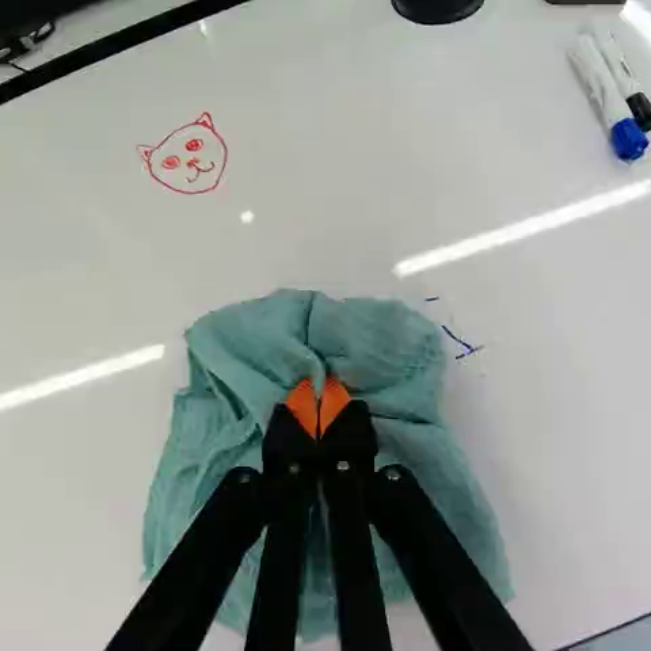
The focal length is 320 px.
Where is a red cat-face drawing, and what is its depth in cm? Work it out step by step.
Position in the image: (187, 162)
Opposite edges: (153, 178), (224, 143)
Span in the image = sqrt((224 - 153)**2 + (178 - 143)**2) = 79 px
Actual span ~ 7.2 cm
Distance from the camera = focal length * actual span / span in the image = 320 * 7.2 / 79 = 29.2 cm
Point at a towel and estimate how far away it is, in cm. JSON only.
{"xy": [254, 349], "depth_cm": 19.5}
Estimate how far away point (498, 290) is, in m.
0.226
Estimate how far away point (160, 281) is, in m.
0.262
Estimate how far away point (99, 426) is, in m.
0.233
